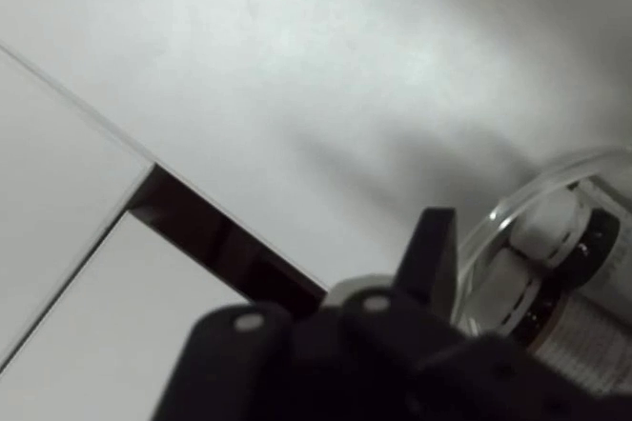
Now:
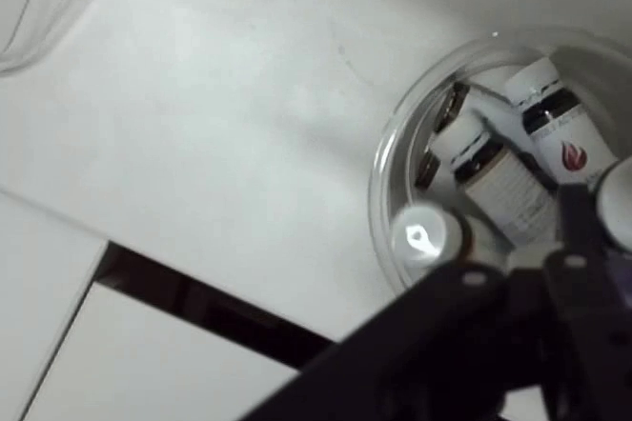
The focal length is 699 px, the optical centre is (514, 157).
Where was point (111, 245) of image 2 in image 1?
[156, 169]
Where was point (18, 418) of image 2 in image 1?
[2, 352]
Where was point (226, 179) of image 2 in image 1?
[311, 116]
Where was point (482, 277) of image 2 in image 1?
on the gripper
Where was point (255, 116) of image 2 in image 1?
[364, 44]
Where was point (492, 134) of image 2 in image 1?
moved
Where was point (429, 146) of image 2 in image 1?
moved
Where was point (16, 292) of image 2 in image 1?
[29, 201]
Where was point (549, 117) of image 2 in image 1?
moved
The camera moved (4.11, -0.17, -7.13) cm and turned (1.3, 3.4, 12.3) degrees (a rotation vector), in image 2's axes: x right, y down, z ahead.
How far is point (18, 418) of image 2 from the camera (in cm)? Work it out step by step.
Match in image 1: (2, 352)
Lens distortion: small
Corrected for the turn = (2, 352) rotated by (-1.3, -3.4, -12.3) degrees = (-10, 494)
Parallax in y = 494 − 418 = 76 px
Pixels from centre = 494 − 157 = 337 px
Depth = (focal length × move down − pixels from centre × move ahead) ÷ parallax = (699 × (-0.17) − 337 × (-7.13)) ÷ 76 = (-118.83 − (-2402.81)) ÷ 76 = 2283.98 ÷ 76 = 30.1 cm
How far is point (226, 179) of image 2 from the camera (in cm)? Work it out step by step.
Match in image 1: (311, 116)
Lens distortion: small
Corrected for the turn = (311, 116) rotated by (-1.3, -3.4, -12.3) degrees = (263, 181)
Parallax in x = 263 − 226 = 37 px
Pixels from centre = 263 − 514 = -251 px
Depth = (focal length × move right − pixels from centre × move ahead) ÷ parallax = (699 × 4.11 − (-251) × (-7.13)) ÷ 37 = (2872.89 − 1789.63) ÷ 37 = 1083.26 ÷ 37 = 29.3 cm
